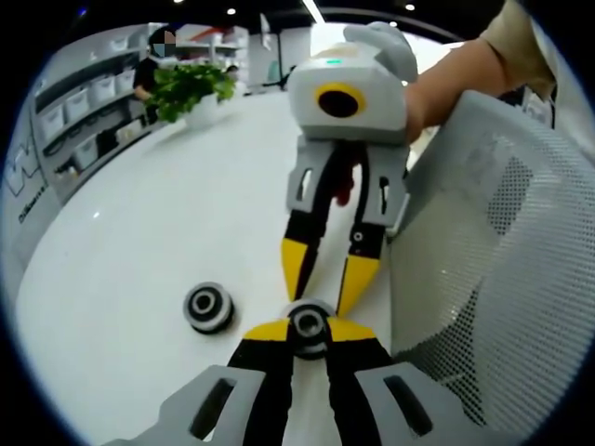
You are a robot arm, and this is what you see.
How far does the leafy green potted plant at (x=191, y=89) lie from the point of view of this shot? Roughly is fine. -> 47 cm
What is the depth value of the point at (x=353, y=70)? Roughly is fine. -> 7 cm
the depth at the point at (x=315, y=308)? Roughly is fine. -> 13 cm
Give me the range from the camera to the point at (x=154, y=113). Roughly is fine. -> 90 cm
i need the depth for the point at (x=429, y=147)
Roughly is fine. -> 18 cm
